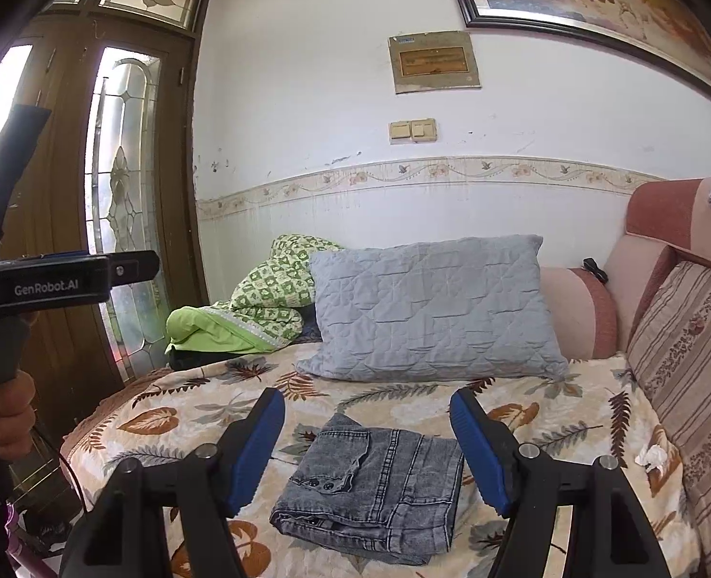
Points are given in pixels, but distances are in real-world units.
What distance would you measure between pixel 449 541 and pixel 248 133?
60.33 inches

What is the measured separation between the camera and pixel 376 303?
0.735 meters

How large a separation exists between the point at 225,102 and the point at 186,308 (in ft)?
3.610

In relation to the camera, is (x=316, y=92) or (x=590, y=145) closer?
(x=590, y=145)

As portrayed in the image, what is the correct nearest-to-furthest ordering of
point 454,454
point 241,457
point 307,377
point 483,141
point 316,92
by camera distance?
point 241,457, point 454,454, point 307,377, point 483,141, point 316,92

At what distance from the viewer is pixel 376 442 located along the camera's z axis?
40.3 centimetres

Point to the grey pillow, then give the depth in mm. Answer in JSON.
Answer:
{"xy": [429, 309], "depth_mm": 686}

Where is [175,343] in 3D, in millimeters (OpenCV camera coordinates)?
(-572, 160, 797)

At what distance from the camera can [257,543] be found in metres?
0.261

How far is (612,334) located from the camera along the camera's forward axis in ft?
1.992

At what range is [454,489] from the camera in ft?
0.962

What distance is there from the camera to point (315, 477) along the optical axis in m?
0.357

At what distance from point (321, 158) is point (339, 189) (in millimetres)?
156

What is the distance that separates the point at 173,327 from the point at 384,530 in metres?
0.804

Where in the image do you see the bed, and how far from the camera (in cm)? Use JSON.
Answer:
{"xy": [177, 420], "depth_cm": 52.1}

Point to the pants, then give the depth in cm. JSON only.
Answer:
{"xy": [376, 487], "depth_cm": 31.7}

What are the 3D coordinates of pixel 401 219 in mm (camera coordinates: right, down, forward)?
(166, -255, 1051)

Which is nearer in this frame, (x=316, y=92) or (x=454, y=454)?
(x=454, y=454)

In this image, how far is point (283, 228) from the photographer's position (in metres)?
1.229

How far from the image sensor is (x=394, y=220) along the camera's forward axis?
105.9 cm
